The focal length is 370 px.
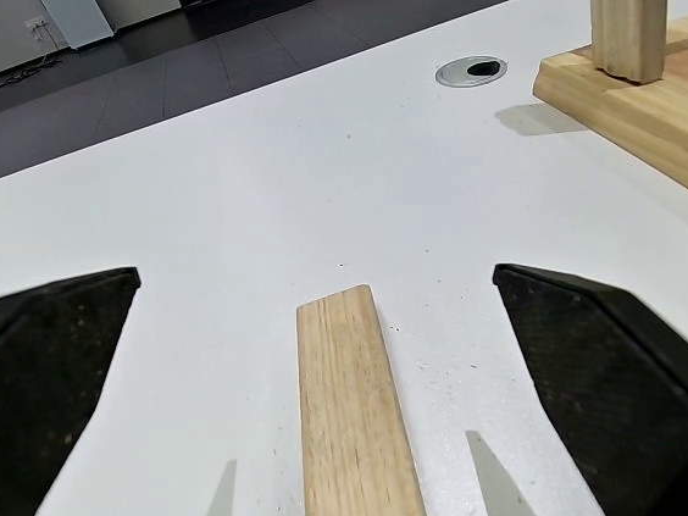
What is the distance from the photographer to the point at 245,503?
0.442 feet

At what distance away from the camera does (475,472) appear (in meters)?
0.126

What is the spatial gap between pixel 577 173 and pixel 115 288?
9.68 inches

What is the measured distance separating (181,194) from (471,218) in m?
0.243

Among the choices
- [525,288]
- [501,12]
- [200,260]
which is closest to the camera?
[525,288]

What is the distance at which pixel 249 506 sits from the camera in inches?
5.26

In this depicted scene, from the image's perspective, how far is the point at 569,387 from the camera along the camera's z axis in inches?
2.76

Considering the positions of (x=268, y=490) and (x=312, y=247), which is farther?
(x=312, y=247)

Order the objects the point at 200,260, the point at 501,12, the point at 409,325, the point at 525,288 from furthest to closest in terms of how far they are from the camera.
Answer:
the point at 501,12 > the point at 200,260 > the point at 409,325 > the point at 525,288

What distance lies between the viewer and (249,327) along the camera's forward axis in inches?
7.71

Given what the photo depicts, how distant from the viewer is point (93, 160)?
0.415m

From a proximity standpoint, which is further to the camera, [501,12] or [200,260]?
[501,12]

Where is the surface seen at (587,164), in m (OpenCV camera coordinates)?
(0.149, -0.057, 0.230)

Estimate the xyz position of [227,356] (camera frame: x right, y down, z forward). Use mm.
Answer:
(-59, 50, 186)

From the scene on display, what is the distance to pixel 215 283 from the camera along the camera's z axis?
8.98 inches

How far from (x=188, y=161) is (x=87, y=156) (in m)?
0.160

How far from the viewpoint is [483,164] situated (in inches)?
10.05

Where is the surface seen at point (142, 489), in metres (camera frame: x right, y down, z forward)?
(-0.082, 0.094, 0.146)

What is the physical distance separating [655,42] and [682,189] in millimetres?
90

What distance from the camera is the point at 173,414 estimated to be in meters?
0.168

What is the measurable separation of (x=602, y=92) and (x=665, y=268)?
0.439ft

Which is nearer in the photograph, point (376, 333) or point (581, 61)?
point (376, 333)

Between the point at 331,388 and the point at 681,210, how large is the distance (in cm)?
19.5
